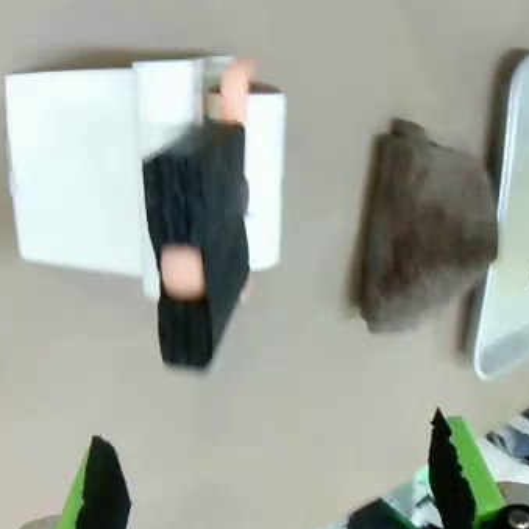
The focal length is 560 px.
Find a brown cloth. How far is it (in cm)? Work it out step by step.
Location: (434, 213)
Edges: (424, 317), (440, 148)
Span in the image = sqrt((440 - 424)**2 + (317 - 148)**2) = 170 px
Real span ~ 14.4 cm
Depth = focal length * real span / span in the image = 560 * 14.4 / 170 = 47.4 cm
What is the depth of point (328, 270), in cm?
44.3
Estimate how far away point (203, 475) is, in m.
0.441
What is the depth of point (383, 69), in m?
0.402
